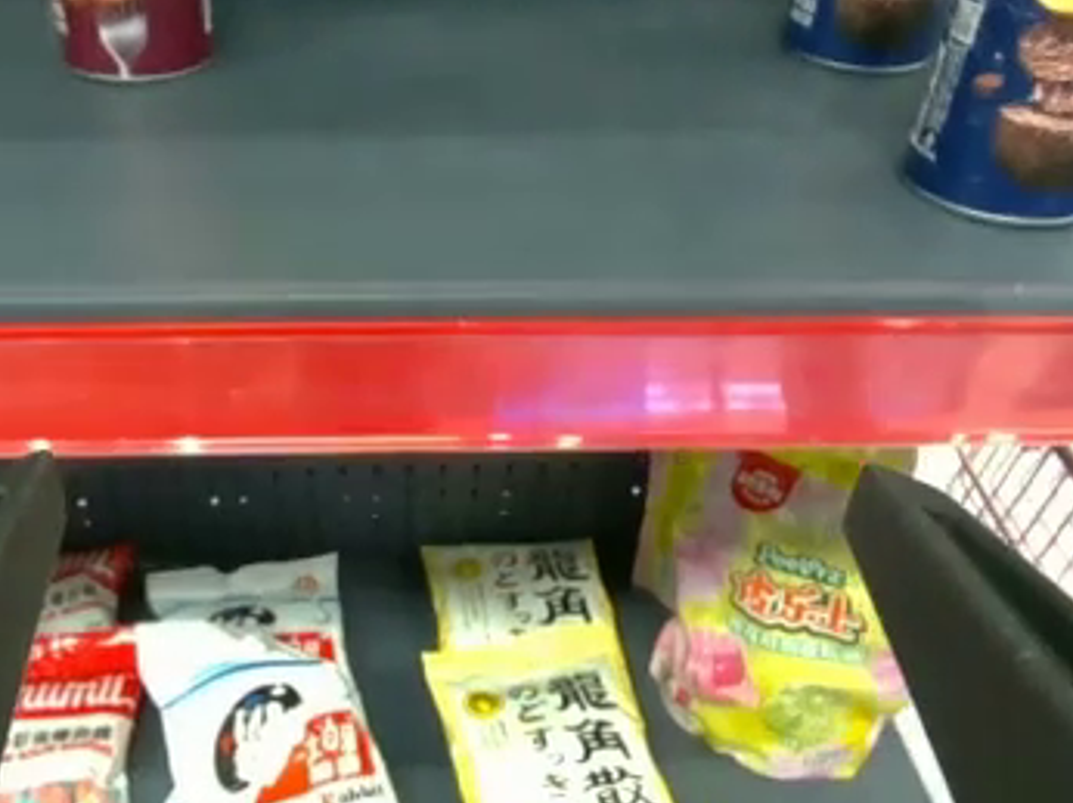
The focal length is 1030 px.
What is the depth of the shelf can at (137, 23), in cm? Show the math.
Actual size ~ 5.6 cm
Edges: (57, 23), (209, 23)
Size in the image = 209 - 57 = 152 px
Distance from the camera = focal length * actual size / size in the image = 1030 * 5.6 / 152 = 37.9 cm
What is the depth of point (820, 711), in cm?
53.8
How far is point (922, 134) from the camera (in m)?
0.316
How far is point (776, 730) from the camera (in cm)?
55.4
